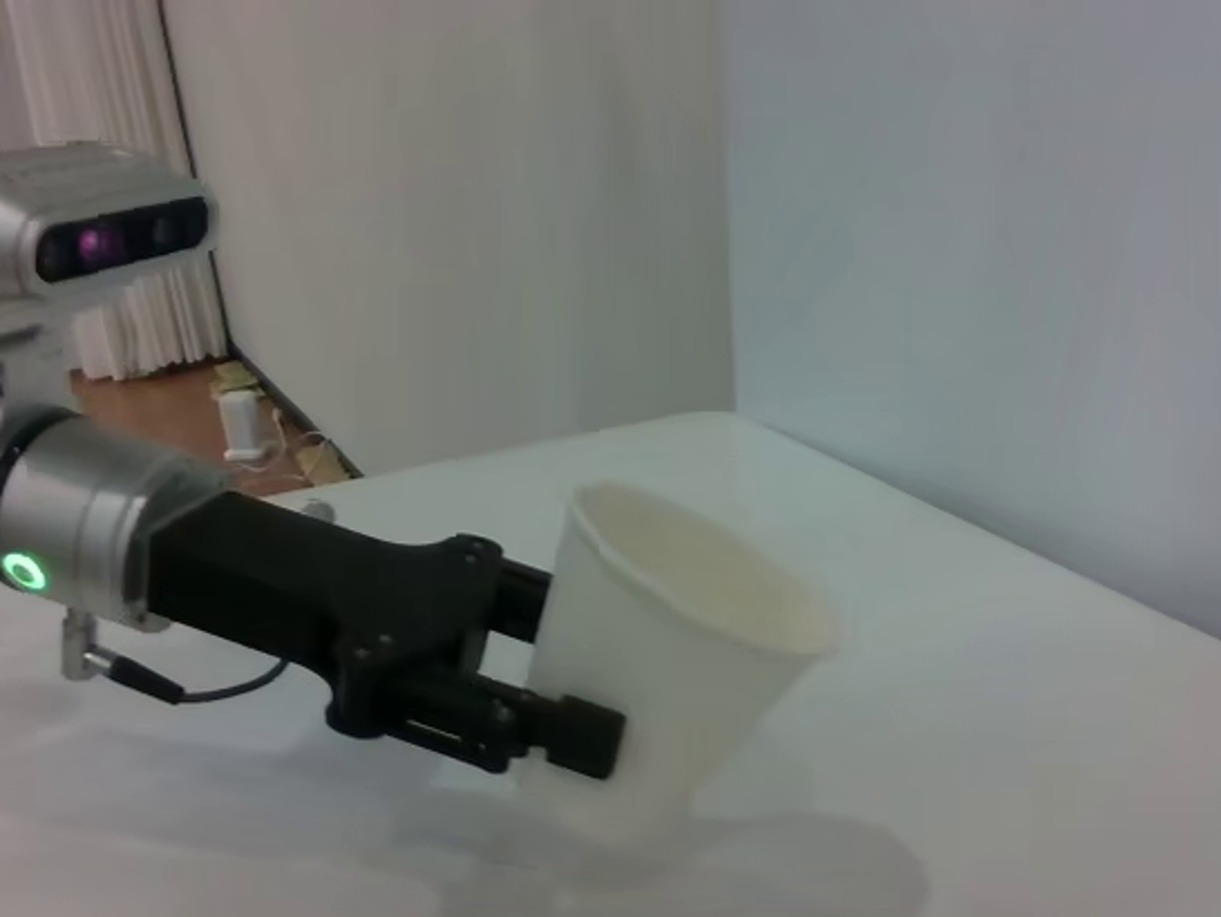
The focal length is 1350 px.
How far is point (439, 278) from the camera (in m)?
1.58
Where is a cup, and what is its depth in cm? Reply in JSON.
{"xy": [680, 672], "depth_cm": 33.6}
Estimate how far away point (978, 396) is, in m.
0.64
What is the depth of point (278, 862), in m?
0.43
